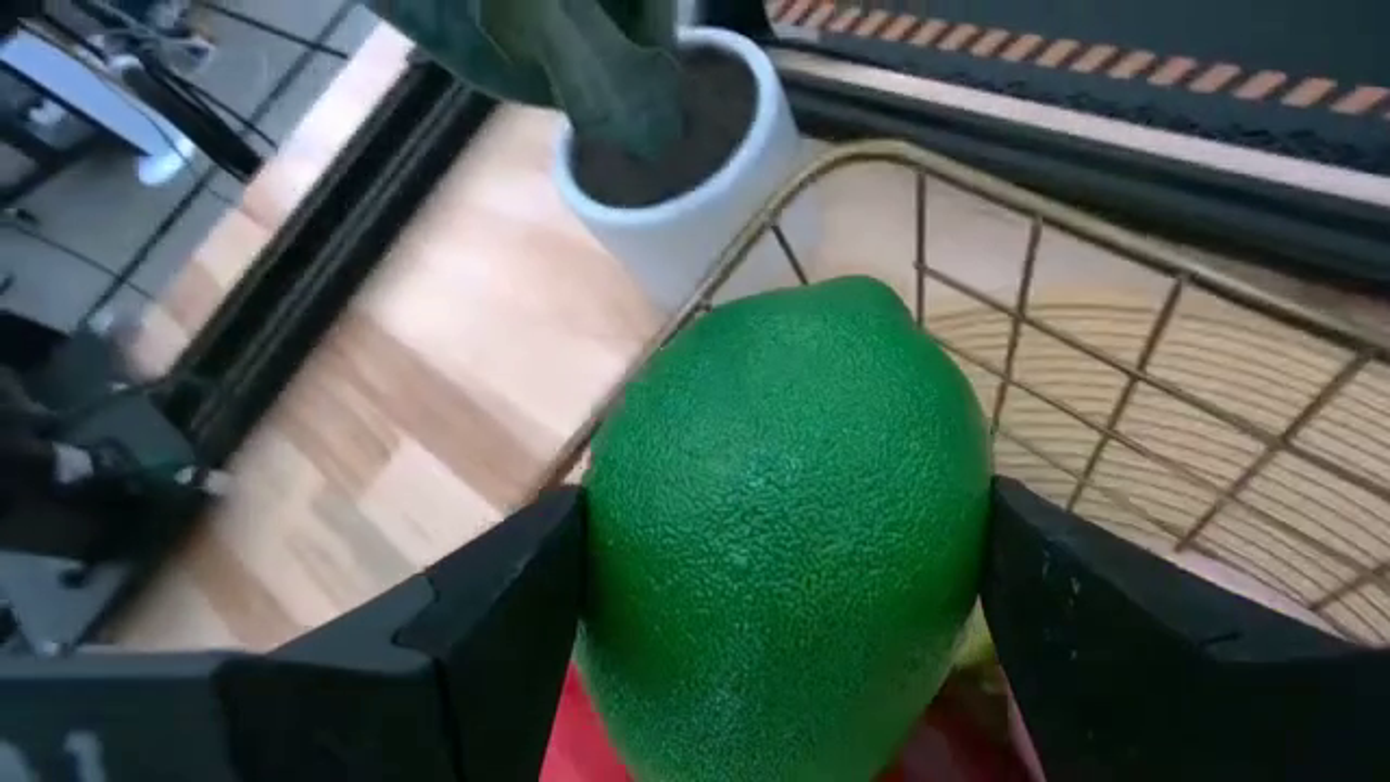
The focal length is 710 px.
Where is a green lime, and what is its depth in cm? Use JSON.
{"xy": [785, 500], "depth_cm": 8.7}
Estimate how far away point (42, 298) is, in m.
2.011
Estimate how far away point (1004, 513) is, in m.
0.093
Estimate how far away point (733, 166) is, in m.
0.242
